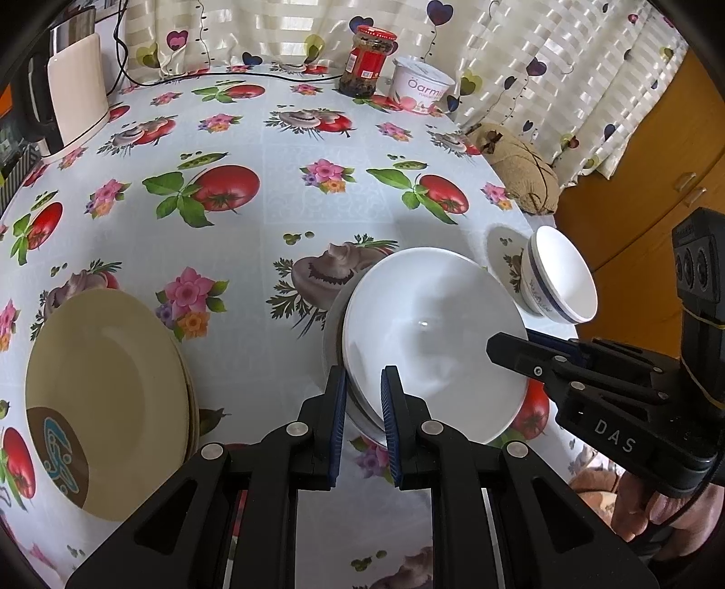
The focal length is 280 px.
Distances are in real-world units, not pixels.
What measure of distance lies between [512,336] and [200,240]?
0.234m

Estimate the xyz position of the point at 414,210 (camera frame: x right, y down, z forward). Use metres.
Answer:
(0.056, -0.098, 0.277)

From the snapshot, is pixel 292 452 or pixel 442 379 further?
pixel 442 379

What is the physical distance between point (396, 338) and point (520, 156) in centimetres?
64.4

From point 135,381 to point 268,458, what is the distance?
12.3 cm

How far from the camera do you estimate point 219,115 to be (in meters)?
0.274

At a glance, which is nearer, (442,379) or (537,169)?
(442,379)

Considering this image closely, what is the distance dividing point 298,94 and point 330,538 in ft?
1.757

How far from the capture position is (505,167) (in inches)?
21.03

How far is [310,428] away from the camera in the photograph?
7.8cm

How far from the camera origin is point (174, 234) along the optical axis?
0.625 ft

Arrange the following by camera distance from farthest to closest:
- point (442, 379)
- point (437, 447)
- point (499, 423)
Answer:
point (442, 379) > point (499, 423) > point (437, 447)

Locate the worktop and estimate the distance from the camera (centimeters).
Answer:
(271,217), 22.4 centimeters

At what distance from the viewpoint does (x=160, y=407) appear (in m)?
0.117

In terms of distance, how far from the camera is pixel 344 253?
0.228 m

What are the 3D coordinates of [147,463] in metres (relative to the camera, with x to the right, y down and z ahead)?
(-0.118, 0.088, 0.101)

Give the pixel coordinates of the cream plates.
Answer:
(104,385)

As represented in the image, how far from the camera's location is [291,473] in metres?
0.065

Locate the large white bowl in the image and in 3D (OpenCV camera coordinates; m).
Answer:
(431, 335), at (0.045, 0.020, 0.176)

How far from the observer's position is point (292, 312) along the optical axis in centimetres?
19.4
